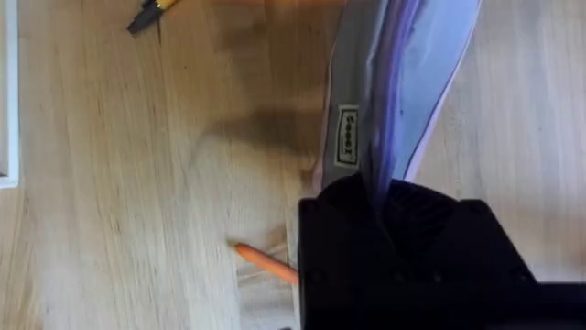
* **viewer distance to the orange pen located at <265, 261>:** 0.275 metres
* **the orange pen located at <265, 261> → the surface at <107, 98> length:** 0.194 metres
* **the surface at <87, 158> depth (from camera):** 0.290 metres
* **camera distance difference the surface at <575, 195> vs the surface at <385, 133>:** 0.106 metres
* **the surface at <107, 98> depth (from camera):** 0.286 metres
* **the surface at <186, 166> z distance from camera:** 0.283 metres
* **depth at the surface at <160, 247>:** 0.288 metres
